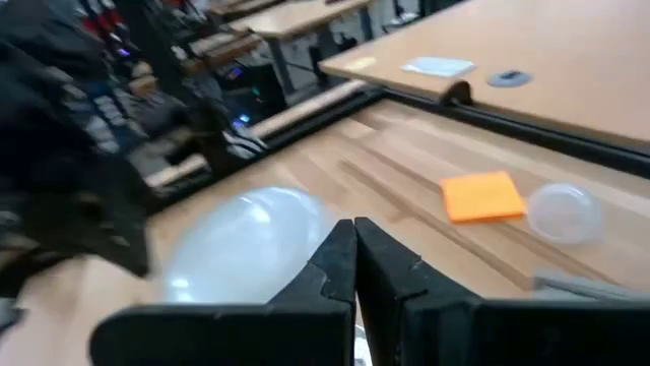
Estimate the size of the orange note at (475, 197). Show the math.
Real size ≈ 7.8 cm
Opposite edges: (445, 201), (517, 193)
Size in the image = √((517 - 445)² + (201 - 193)²) = 72 px
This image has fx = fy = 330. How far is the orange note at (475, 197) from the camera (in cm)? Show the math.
Distance = focal length · real size / size in the image = 330 · 7.8 / 72 = 35.8 cm
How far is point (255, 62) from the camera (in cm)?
270.1
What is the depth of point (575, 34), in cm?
71.9
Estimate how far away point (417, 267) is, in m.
0.072
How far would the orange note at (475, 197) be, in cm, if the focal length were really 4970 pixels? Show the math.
Distance = focal length · real size / size in the image = 4970 · 7.8 / 72 = 538.4 cm
